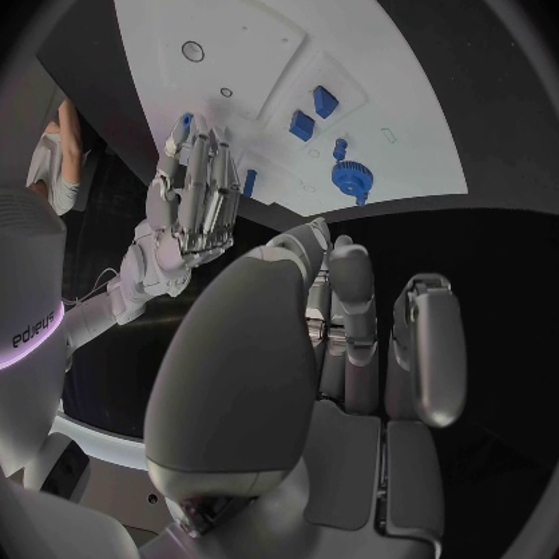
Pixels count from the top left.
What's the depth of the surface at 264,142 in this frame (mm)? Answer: around 228 mm
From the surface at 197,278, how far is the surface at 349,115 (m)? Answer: around 1.240 m
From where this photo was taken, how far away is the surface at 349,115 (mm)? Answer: around 145 mm
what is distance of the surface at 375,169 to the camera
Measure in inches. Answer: around 8.0 in
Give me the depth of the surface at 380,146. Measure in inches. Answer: around 6.5 in
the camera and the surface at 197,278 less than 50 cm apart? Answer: no
